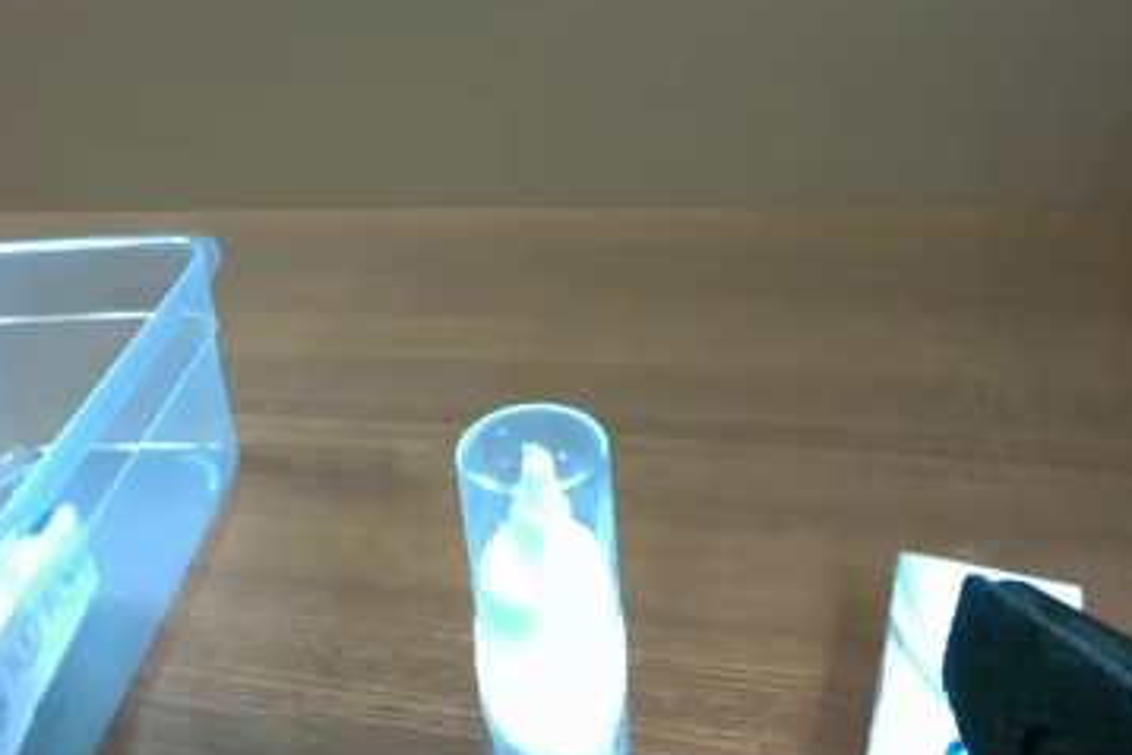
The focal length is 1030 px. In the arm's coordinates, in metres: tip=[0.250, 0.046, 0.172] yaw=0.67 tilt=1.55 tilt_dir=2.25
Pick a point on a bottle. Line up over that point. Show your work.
Bottle: pixel (532, 671)
Where the gripper would land: below the picture
Error right in the picture ≈ 0.000 m
Error up in the picture ≈ 0.070 m
Picture right, in the arm's axes = (cos(yaw), sin(yaw)) = (cos(0.67), sin(0.67)) = (0.784, 0.621)
Picture up, in the arm's axes = (-sin(yaw), cos(yaw)) = (-0.621, 0.784)
Move = error right × picture right + error up × picture up = 0.000 × (0.784, 0.621) + 0.070 × (-0.621, 0.784) = (-0.043, 0.055) m
Goal = tip + move = (0.250, 0.046) + (-0.043, 0.055) = (0.207, 0.101) m
Length of the move = √((-0.043)² + 0.055²) = 0.070 m
Lined up already (within 0.02 m)? 0.070 ≥ 0.02, so no
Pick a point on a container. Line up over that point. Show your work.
Container: pixel (61, 472)
Where the gripper would land: below the picture
Error right in the picture ≈ -0.131 m
Error up in the picture ≈ 0.160 m
Picture right, in the arm's axes = (cos(yaw), sin(yaw)) = (cos(0.67), sin(0.67)) = (0.784, 0.621)
Picture up, in the arm's axes = (-sin(yaw), cos(yaw)) = (-0.621, 0.784)
Move = error right × picture right + error up × picture up = -0.131 × (0.784, 0.621) + 0.160 × (-0.621, 0.784) = (-0.202, 0.044) m
Goal = tip + move = (0.250, 0.046) + (-0.202, 0.044) = (0.048, 0.090) m
Length of the move = √((-0.202)² + 0.044²) = 0.207 m
Lined up already (within 0.02 m)? 0.207 ≥ 0.02, so no
